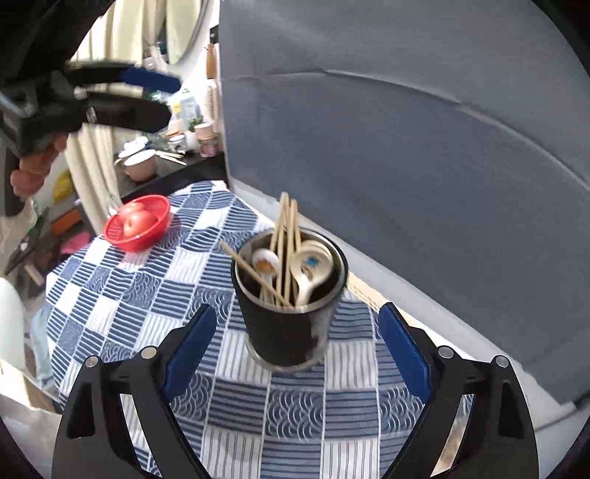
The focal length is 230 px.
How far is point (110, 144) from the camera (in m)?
0.696
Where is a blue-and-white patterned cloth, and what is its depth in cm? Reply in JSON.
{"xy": [339, 419], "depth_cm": 21.7}
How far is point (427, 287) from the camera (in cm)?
33.5
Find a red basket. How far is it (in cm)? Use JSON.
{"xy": [156, 203], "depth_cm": 47.1}
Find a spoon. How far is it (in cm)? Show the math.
Pixel: (310, 265)
Edge pixels: (290, 261), (319, 285)
Span in pixels = sqrt((319 - 290)**2 + (285 - 261)**2) = 38 px
Physical span ~ 3.9 cm
Distance = focal length * physical span / span in pixels = 230 * 3.9 / 38 = 23.6 cm
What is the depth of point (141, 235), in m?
0.371
